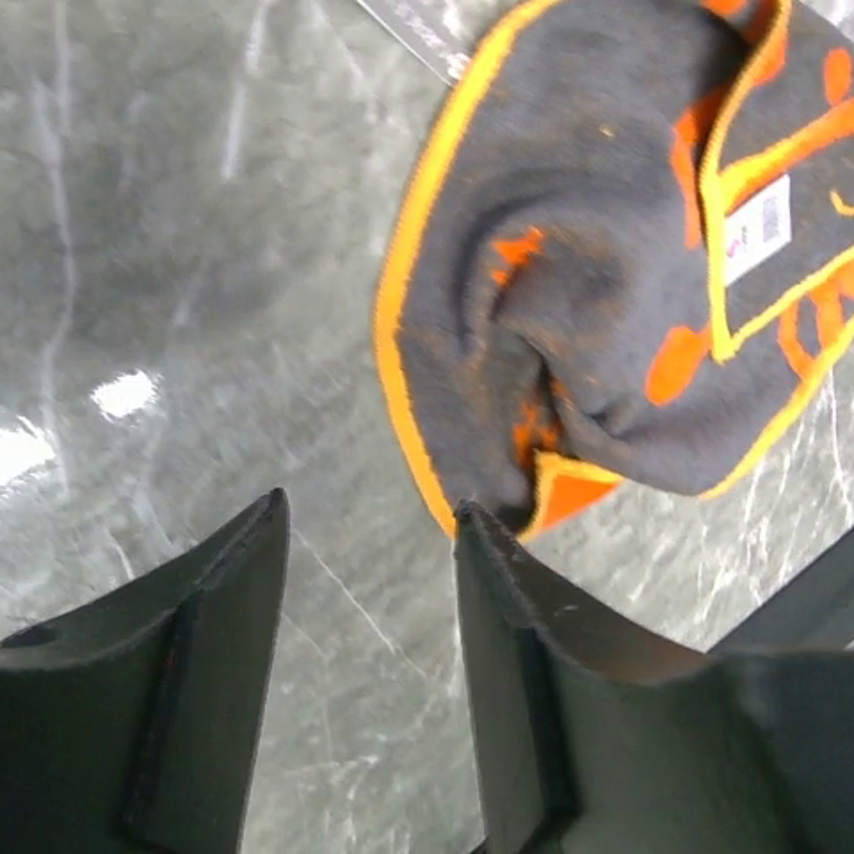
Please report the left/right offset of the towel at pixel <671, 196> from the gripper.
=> Right by 4 inches.
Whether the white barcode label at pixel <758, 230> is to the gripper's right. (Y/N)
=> Y.
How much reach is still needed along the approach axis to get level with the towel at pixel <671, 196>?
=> About 5 inches.
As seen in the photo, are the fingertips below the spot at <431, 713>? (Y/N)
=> N.
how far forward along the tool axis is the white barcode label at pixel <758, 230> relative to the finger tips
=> About 7 inches.
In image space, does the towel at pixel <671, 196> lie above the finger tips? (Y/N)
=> Y.
